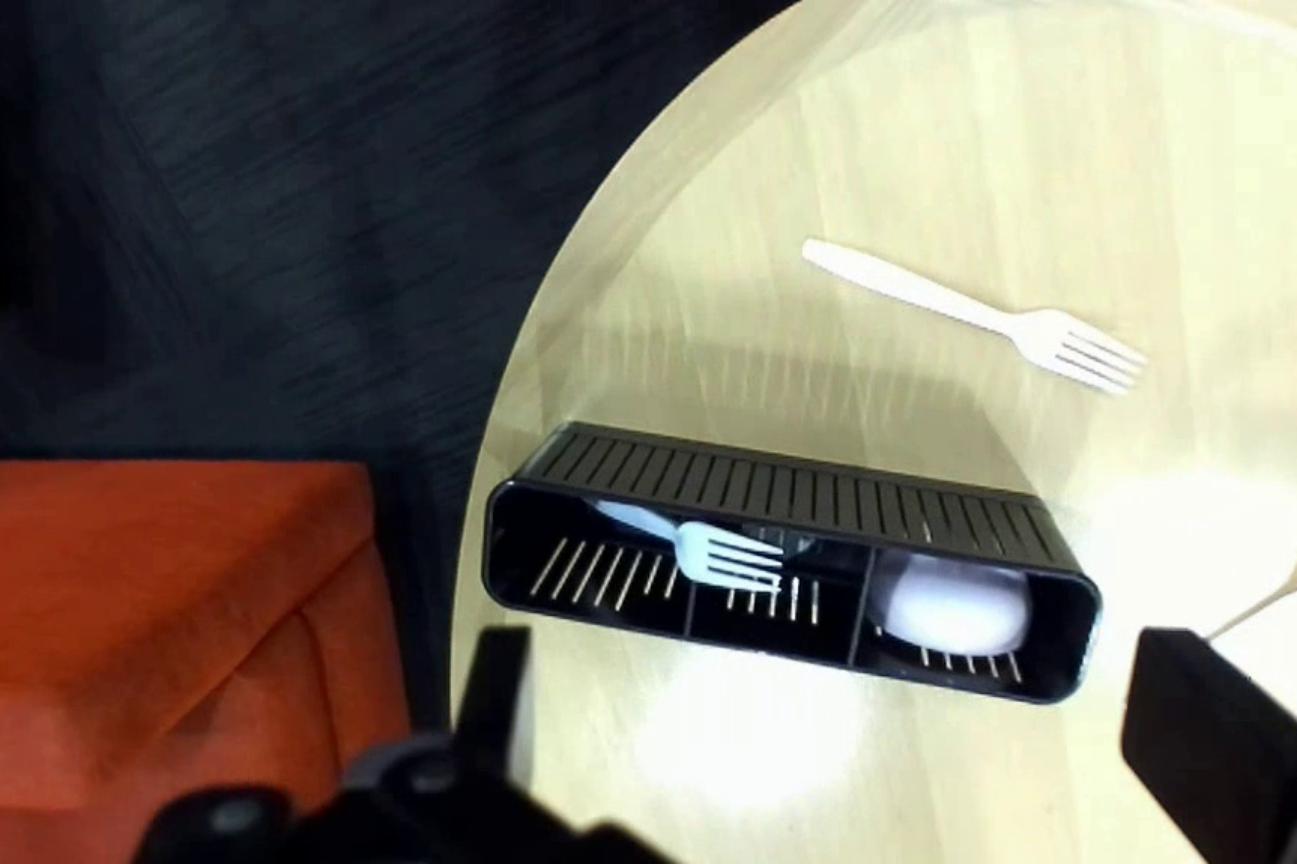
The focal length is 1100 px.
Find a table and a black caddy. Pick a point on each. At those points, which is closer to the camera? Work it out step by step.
Table: at (1243, 166), depth: about 46.9 cm
Black caddy: at (789, 480), depth: about 51.8 cm
Compare the depths: 46.9 < 51.8
Answer: table
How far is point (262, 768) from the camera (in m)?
0.843
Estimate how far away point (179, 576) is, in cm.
79.4
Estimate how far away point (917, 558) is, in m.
0.484
